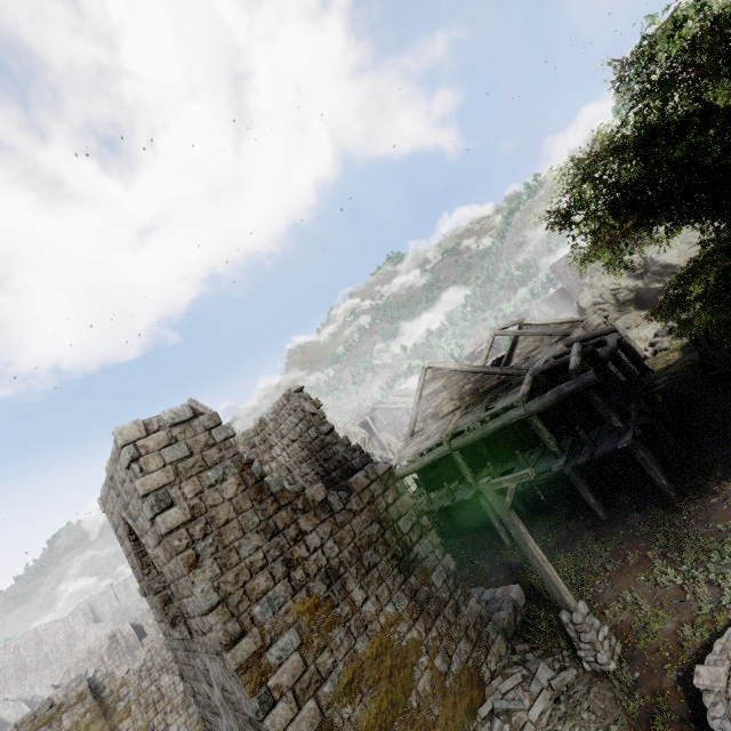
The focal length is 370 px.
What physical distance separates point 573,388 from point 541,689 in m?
8.90

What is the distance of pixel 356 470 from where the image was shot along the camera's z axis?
1170 cm

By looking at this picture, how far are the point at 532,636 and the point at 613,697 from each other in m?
2.63

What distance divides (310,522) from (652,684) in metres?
7.89

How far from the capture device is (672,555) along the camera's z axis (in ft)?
33.0

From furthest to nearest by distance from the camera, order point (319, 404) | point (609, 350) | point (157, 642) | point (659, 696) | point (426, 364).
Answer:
point (157, 642), point (426, 364), point (609, 350), point (319, 404), point (659, 696)

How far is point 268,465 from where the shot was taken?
14.9 m

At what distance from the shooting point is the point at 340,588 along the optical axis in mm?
8547

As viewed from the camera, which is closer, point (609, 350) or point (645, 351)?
point (609, 350)

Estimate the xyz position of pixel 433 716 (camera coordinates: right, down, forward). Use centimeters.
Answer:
(154, 794, 826)

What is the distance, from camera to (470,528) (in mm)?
20281

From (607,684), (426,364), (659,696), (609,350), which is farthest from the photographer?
(426,364)

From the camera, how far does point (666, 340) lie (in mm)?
26000

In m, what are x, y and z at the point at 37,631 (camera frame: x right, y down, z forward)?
(-48.23, 39.01, 53.69)

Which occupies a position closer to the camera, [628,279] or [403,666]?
[403,666]

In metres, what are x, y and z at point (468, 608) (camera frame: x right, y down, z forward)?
(2.87, 6.73, 10.14)

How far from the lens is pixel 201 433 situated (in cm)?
856

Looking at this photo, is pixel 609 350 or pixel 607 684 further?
pixel 609 350

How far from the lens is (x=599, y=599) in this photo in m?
10.4

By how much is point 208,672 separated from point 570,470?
12.5 metres

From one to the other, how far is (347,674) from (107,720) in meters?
21.6

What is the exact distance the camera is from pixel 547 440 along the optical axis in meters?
14.3

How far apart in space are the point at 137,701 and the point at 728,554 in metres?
28.3
